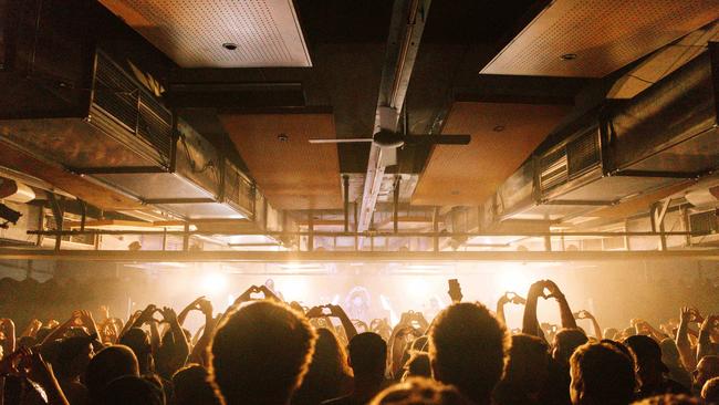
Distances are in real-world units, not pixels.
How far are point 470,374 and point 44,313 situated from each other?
1254 cm

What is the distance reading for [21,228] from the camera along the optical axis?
7402 mm

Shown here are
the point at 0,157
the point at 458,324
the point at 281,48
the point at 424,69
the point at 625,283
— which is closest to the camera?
the point at 458,324

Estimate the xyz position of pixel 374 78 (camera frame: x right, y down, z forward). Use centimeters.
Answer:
(15, -124, 471)

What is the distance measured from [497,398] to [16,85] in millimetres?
3266

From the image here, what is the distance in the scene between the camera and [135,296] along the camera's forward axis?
14.1 m

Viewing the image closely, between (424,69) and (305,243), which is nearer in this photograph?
(424,69)

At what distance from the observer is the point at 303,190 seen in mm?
6875

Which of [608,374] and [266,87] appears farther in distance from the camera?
[266,87]

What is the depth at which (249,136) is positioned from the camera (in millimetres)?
4680

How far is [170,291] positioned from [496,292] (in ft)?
37.5

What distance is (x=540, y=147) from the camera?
20.2 feet

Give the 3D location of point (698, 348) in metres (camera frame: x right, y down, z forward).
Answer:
(3.37, 1.45, 4.70)

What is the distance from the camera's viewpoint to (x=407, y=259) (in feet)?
19.3

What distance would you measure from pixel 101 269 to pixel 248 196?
8752mm

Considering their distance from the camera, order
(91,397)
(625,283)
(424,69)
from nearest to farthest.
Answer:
1. (91,397)
2. (424,69)
3. (625,283)

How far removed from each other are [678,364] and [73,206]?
9.58m

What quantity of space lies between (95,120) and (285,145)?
6.60 ft

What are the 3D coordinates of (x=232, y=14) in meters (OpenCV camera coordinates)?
(-0.71, -1.05, 2.65)

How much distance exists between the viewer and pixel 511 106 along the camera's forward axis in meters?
3.90

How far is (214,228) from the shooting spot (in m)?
8.19

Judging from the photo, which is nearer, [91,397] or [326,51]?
[91,397]

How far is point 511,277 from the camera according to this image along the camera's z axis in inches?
666
